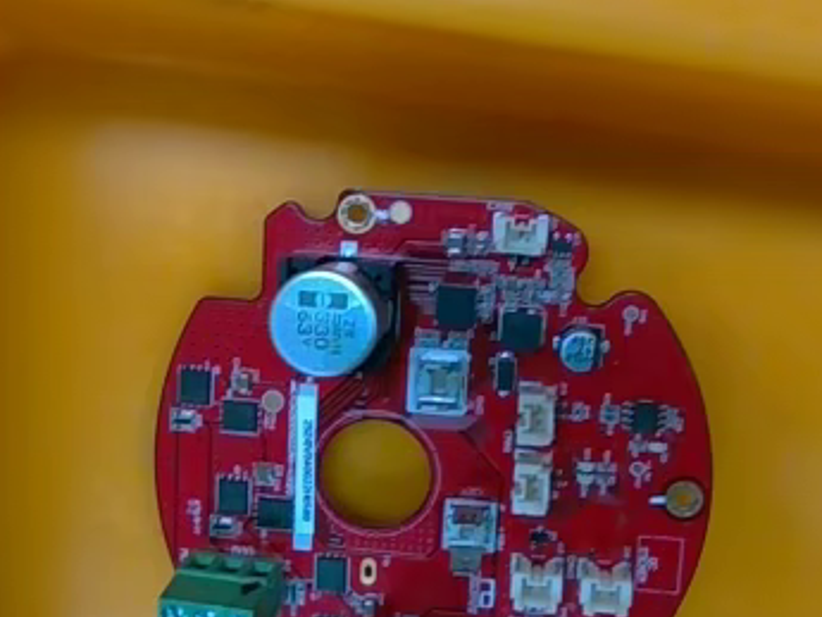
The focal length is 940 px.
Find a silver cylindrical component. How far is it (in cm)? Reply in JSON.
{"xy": [337, 318], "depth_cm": 13.3}
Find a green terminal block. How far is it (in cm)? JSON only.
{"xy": [218, 599], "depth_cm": 14.4}
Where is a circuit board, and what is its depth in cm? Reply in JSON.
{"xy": [573, 482], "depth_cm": 15.1}
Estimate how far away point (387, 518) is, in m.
0.16
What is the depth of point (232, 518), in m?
0.16
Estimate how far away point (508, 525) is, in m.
0.15
